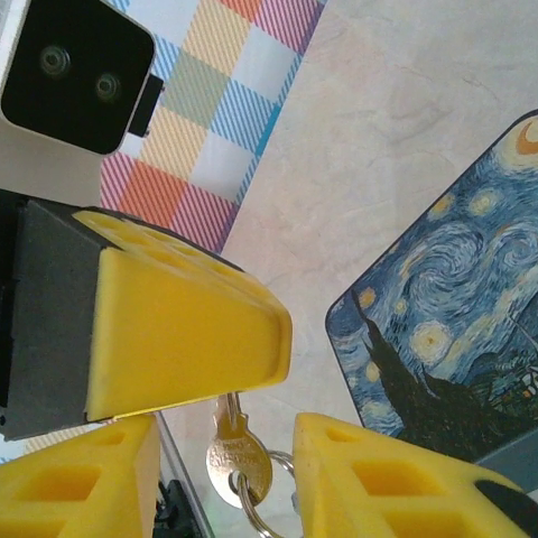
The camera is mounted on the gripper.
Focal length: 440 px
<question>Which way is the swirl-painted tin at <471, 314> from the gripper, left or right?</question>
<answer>Right</answer>
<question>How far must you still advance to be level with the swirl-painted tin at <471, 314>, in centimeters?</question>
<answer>11.4 cm</answer>
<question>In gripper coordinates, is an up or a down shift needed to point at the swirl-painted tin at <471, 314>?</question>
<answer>Down</answer>
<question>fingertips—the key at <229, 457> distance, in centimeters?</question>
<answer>0.9 cm</answer>
